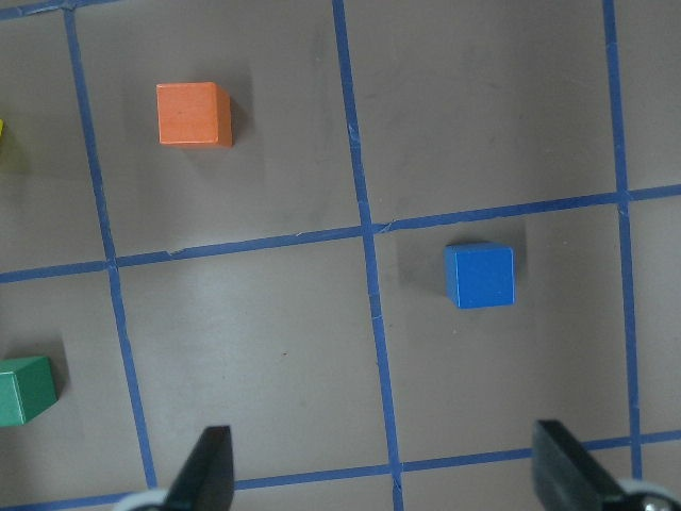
TCP lateral offset to the green cube seen at (27, 385) (cm; use signs: + is right):
-30.0
the green cube seen at (27, 385) along-axis offset from the jaw tips (cm):
27.9
